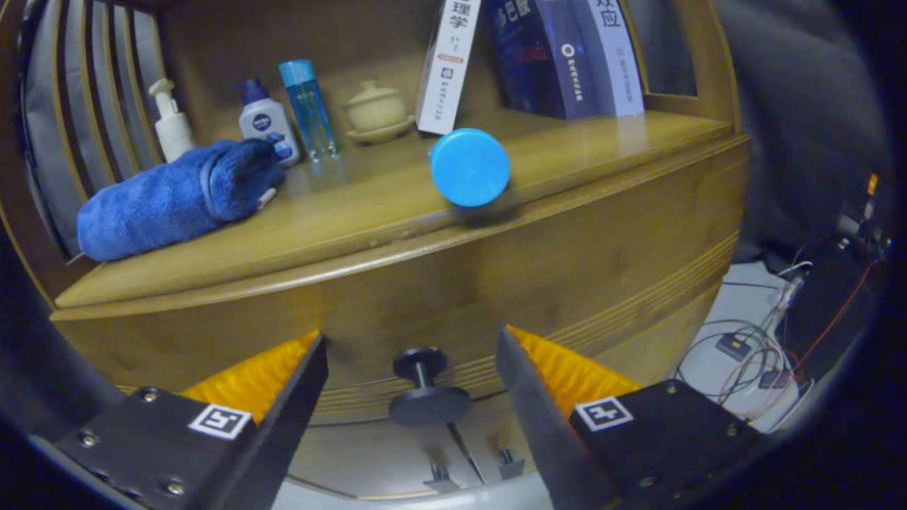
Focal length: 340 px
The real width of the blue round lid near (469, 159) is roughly 32 mm.
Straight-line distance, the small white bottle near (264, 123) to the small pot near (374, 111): 142 mm.
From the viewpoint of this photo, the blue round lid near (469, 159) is 129 mm away.
